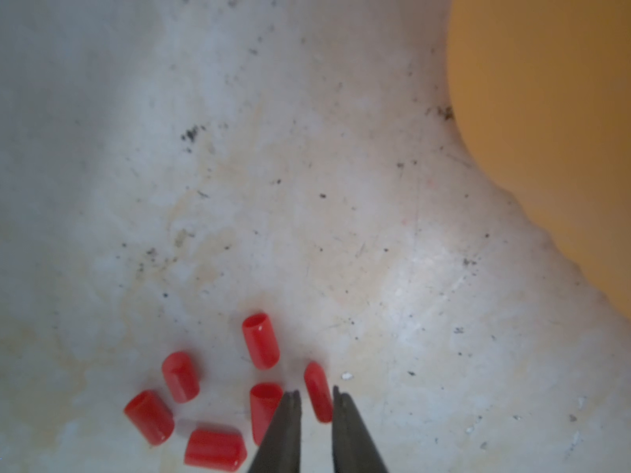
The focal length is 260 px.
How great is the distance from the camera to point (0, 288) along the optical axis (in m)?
0.084

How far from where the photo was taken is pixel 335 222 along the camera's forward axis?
85mm

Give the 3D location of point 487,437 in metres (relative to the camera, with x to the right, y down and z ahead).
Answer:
(0.079, 0.087, 0.120)

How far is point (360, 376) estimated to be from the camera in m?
0.103

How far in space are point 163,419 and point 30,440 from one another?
0.060 meters

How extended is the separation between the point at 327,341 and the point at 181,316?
53mm

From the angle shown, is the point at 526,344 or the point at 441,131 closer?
the point at 441,131

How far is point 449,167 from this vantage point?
0.272ft

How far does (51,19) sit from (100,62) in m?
0.013

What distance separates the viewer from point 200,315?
9.1cm

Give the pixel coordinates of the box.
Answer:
(576, 122)

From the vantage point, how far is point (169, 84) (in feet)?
0.234

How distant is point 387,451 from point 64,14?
0.584 ft

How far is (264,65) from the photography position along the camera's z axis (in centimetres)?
7.2

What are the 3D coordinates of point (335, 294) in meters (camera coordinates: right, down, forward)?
(0.007, 0.019, 0.092)

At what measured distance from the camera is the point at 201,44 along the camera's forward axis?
69mm

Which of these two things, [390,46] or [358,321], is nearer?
[390,46]

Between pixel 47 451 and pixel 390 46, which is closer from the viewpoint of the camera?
pixel 390 46
